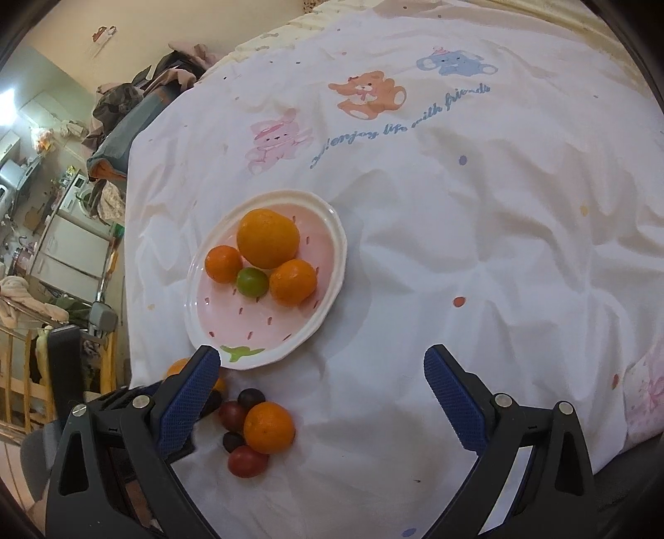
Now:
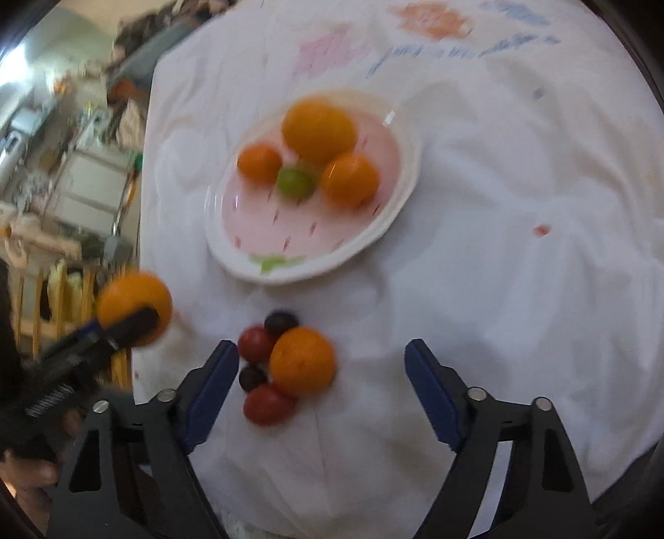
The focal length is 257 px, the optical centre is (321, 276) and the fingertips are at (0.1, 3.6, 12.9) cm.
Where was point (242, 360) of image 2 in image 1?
[224, 429]
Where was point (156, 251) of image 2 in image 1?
[145, 339]
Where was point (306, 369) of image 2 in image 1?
[270, 435]
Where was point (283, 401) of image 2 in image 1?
[258, 458]
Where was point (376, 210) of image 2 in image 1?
[315, 304]
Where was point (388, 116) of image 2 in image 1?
[324, 215]
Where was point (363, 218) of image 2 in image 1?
[307, 312]
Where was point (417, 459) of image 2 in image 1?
[367, 496]
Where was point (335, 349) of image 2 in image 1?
[292, 417]
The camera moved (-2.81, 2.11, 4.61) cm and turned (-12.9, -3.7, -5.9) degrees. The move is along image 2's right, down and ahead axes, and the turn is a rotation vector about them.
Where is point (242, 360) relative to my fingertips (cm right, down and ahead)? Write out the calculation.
In image 1: (224, 429)
Lens distortion: too large to triangulate
Depth by eye ≈ 19.4 cm
Right of the camera ≈ -6.4 cm
Down from the camera ≈ 6.9 cm
From the fingertips = (right, down, depth) − fingertips = (-6.4, 6.9, 19.4) − (0.1, 3.6, 12.9) = (-6.5, 3.3, 6.5) cm
Is that point where the fingertips would close? no
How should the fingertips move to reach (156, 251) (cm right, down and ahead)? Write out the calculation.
In image 1: (145, 339)
Lens distortion: too large to triangulate
Depth by eye ≈ 25.7 cm
Right of the camera ≈ -19.5 cm
Down from the camera ≈ -2.9 cm
From the fingertips = (right, down, depth) − fingertips = (-19.5, -2.9, 25.7) − (0.1, 3.6, 12.9) = (-19.6, -6.5, 12.8) cm
Is that point where the fingertips would close? no
